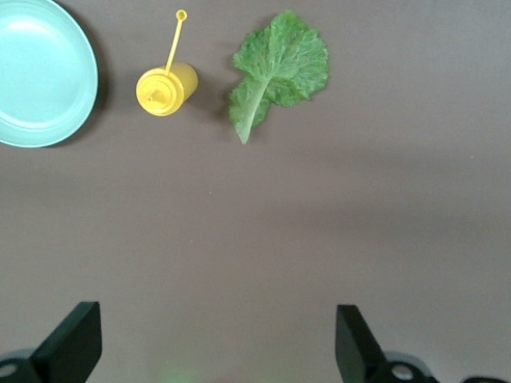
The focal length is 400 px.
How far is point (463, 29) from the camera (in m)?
0.524
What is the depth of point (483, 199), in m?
0.596
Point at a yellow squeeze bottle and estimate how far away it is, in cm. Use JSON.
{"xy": [164, 88], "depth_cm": 39.1}
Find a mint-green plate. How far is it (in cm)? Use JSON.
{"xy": [16, 61], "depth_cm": 52.1}
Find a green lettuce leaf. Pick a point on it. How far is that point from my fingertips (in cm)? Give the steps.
Where the fingertips would meet: at (222, 314), depth ≈ 16.4 cm
Green lettuce leaf: at (281, 57), depth ≈ 51.2 cm
Ahead = object depth - fingertip depth = 51.2 - 16.4 = 34.8 cm
Right of the fingertips ≈ 5.3 cm
Down from the fingertips ≈ -20.0 cm
Distance = √(ahead² + right² + down²) = √(34.8² + 5.3² + (-20.0)²) = 40.5 cm
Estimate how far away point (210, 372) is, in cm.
68.2
